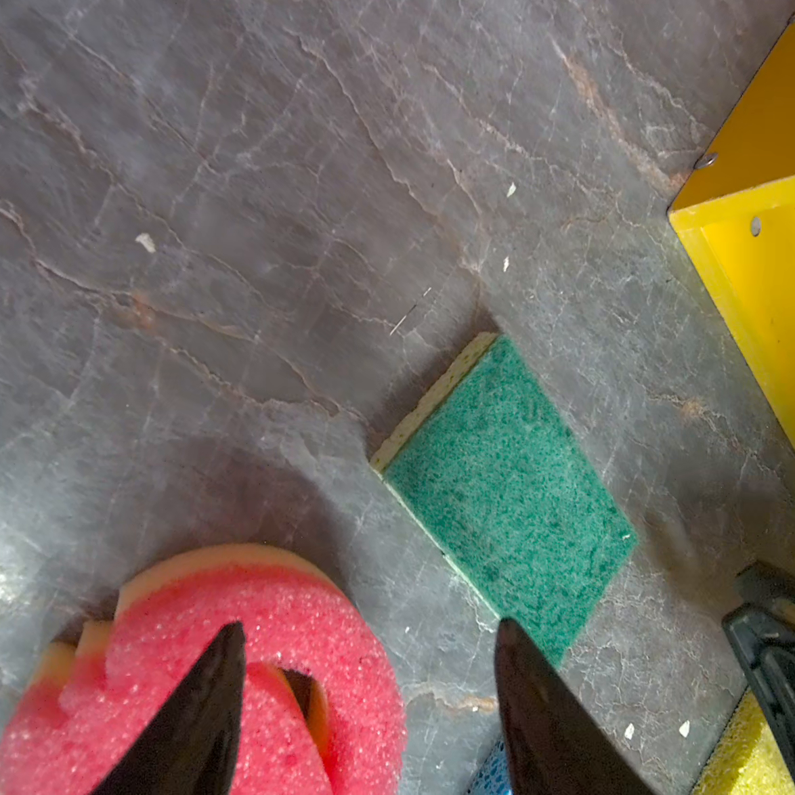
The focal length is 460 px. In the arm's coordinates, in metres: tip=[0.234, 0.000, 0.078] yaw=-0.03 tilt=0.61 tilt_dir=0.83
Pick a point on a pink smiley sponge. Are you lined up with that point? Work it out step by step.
Pink smiley sponge: pixel (139, 672)
Where the gripper would land, going straight down: (308, 575)
Error right in the picture ~ -0.043 m
Error up in the picture ~ -0.011 m
Picture right, in the arm's axes = (cos(yaw), sin(yaw)) = (cos(-0.03), sin(-0.03)) = (1.000, -0.030)
Picture up, in the arm's axes = (-sin(yaw), cos(yaw)) = (0.030, 1.000)
Move = error right * picture right + error up * picture up = -0.043 * (1.000, -0.030) + (-0.011) * (0.030, 1.000) = (-0.043, -0.010) m
New position = tip + move = (0.234, 0.000) + (-0.043, -0.010) = (0.191, -0.010) m
Length of the move = sqrt((-0.043)**2 + (-0.010)**2) = 0.044 m
Lined up (within 0.02 m)? 0.044 >= 0.02, so no
